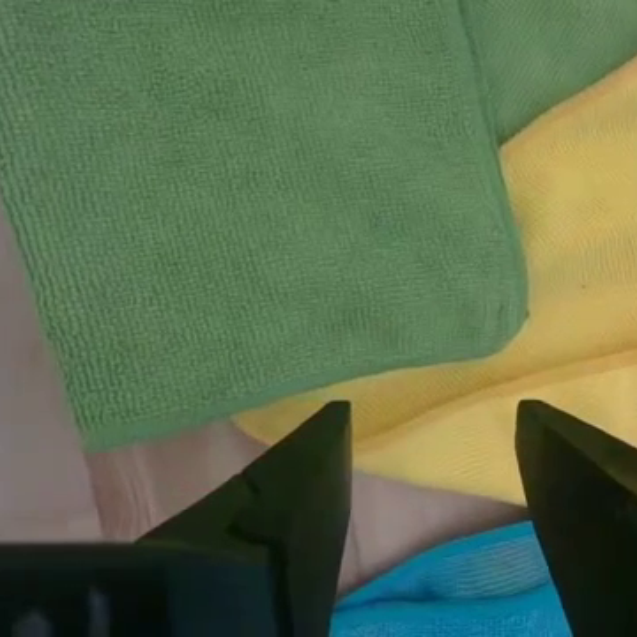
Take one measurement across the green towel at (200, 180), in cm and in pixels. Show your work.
Actual size ≈ 15.1 cm
Edge pixels: (14, 226), (488, 111)
Size in the image = sqrt((488 - 14)^2 + (226 - 111)^2) = 488 px
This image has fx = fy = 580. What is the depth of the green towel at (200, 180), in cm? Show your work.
Depth = focal length * actual size / size in the image = 580 * 15.1 / 488 = 17.9 cm
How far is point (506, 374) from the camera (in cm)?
21.0
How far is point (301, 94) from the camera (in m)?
0.182
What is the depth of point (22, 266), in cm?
16.3
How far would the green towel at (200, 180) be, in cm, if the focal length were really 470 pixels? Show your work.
Depth = focal length * actual size / size in the image = 470 * 15.1 / 488 = 14.5 cm
